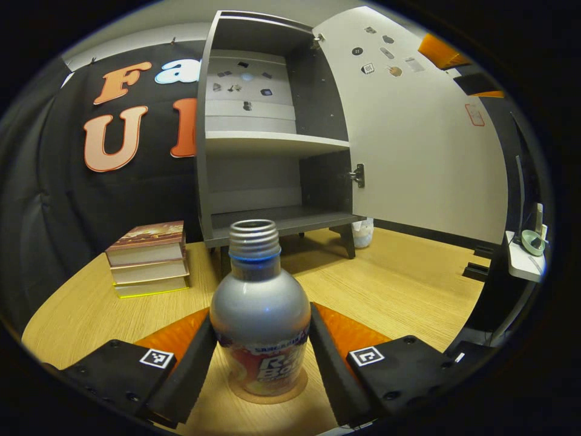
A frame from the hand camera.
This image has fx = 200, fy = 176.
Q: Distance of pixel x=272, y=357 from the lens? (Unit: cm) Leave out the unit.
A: 9.2
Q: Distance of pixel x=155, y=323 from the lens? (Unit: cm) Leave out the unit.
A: 21.8
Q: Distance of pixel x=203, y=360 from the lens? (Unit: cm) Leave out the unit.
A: 7.6
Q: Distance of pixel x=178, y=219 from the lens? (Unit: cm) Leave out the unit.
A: 62.8
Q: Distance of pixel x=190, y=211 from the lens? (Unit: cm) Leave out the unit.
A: 64.3
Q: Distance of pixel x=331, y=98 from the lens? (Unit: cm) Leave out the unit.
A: 43.9
